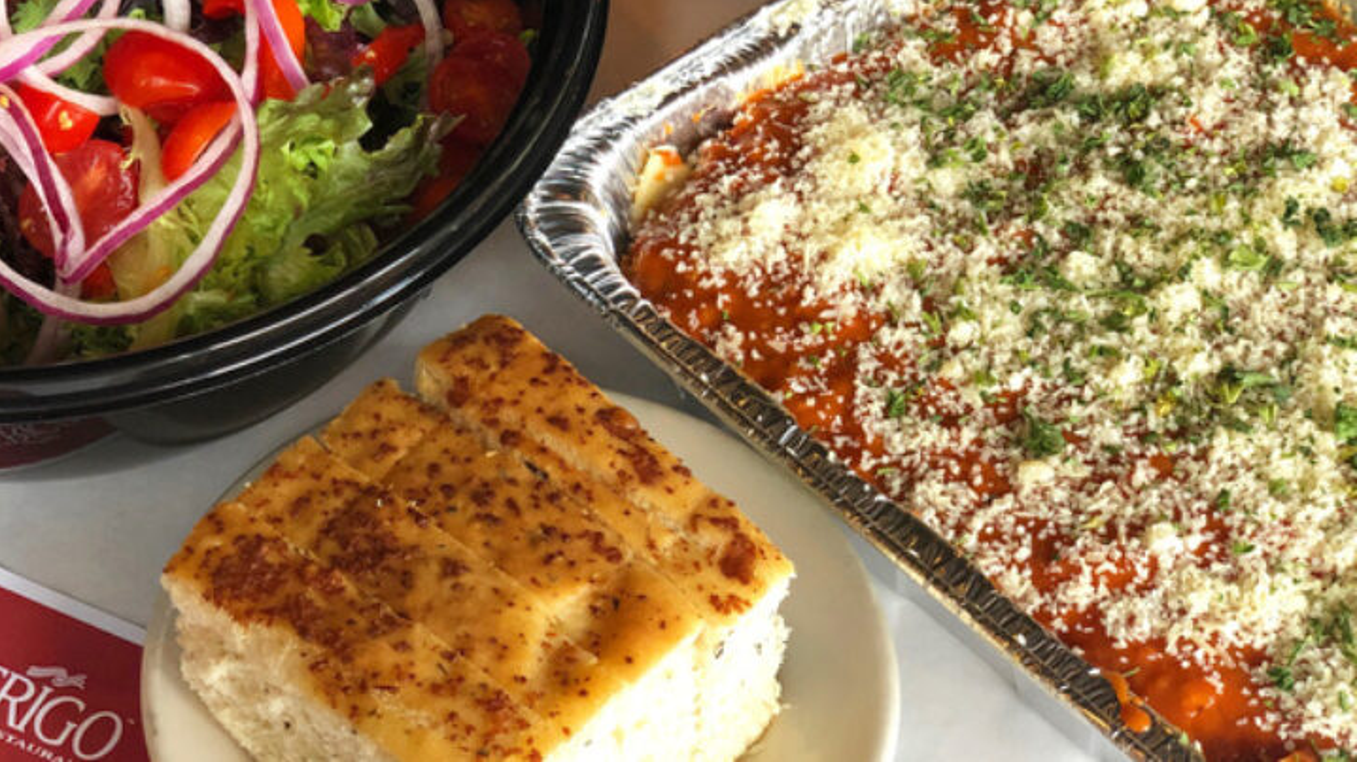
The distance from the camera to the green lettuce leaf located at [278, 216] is 574mm.
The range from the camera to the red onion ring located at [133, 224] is 559mm.
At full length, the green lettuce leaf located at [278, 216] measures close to 104mm.
